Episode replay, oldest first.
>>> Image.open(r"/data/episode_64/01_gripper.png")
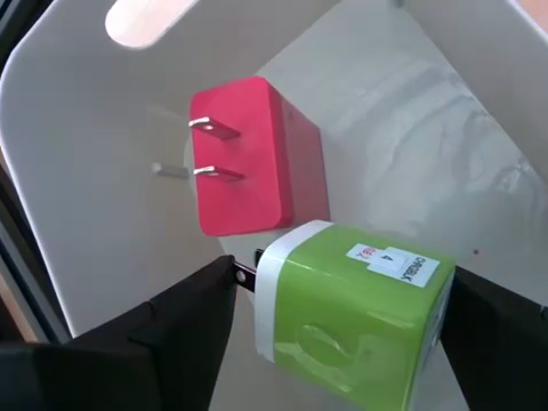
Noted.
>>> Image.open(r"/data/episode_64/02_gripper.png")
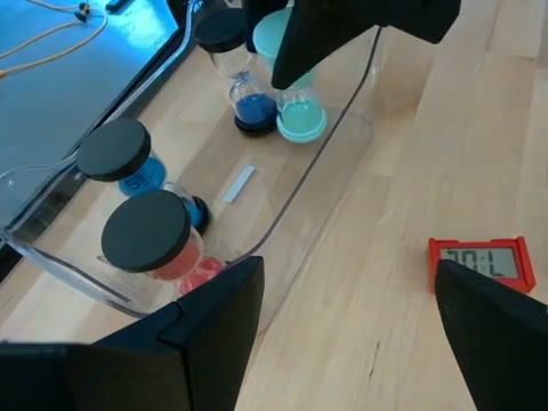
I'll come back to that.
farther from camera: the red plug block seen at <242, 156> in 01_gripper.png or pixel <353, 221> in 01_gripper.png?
Pixel <353, 221> in 01_gripper.png
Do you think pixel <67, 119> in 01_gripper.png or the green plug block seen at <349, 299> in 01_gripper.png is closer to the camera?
The green plug block seen at <349, 299> in 01_gripper.png
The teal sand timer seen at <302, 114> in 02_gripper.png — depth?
0.307 metres
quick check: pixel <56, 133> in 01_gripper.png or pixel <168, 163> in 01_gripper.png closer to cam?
Pixel <56, 133> in 01_gripper.png
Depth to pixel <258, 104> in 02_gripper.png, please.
0.348 metres
